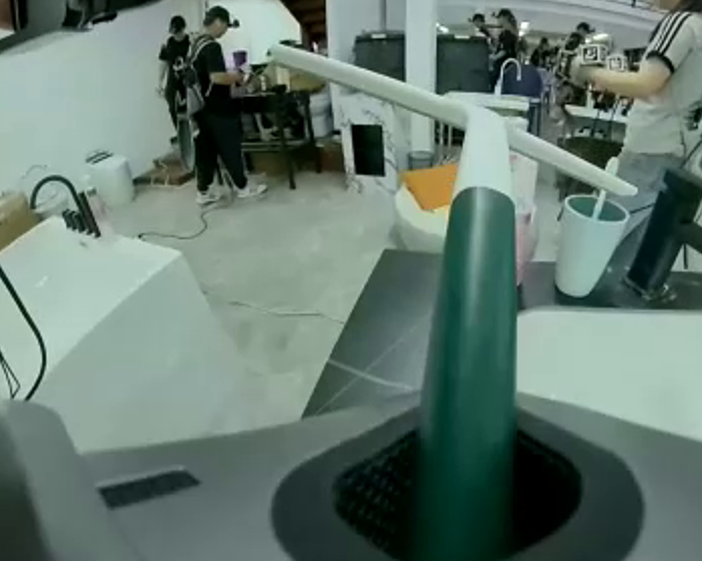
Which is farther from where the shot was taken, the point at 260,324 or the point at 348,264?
the point at 348,264

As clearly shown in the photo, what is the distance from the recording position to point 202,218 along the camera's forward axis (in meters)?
2.737

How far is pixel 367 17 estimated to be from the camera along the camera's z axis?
107.82 inches

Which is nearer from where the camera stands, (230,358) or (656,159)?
(656,159)

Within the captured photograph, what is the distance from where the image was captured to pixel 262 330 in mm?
1609

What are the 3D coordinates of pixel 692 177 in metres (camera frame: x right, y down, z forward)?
(0.390, -0.113, 0.191)

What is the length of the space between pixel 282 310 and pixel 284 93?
201.9 centimetres

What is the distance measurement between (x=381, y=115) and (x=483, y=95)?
3.082 feet

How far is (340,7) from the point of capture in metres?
2.375

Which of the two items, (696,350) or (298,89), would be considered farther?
(298,89)

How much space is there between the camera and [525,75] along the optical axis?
2069 millimetres

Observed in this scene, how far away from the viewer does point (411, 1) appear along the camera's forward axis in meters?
1.837

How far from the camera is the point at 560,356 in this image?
27.9cm

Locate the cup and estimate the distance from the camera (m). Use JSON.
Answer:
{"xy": [590, 242], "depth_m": 0.265}

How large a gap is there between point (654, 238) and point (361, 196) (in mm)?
2465

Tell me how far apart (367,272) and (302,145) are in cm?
185.3

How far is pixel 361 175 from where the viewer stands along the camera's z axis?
8.460ft

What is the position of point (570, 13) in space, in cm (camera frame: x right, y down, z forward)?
(439.4, -606.5, 396.3)
